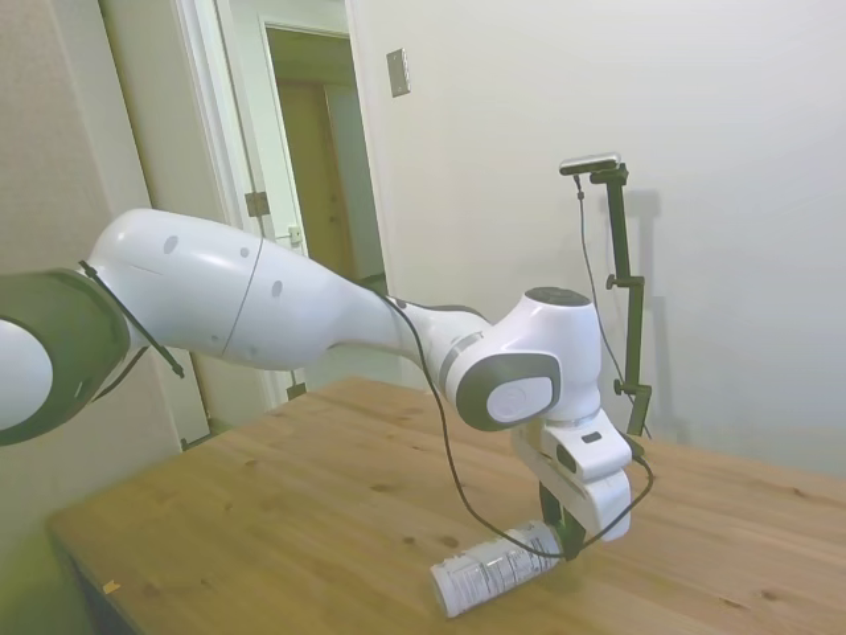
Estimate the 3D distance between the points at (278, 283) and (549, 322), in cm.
26.3
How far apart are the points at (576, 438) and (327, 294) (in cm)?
30.1
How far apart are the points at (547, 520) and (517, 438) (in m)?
0.109
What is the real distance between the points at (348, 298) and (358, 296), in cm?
3.2
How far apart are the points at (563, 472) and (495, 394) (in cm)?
16.4
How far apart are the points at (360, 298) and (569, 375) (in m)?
0.228
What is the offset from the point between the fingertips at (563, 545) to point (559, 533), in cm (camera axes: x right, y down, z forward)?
-0.3, -1.1, 0.9
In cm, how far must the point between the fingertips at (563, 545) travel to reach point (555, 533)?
1.6
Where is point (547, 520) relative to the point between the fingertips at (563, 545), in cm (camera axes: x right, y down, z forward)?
-2.0, -3.1, 0.2
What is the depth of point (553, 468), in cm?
60.8
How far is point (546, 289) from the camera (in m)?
0.544
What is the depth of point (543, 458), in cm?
62.5
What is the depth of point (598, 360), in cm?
55.0
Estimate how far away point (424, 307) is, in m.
0.612
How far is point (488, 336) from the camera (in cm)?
52.1
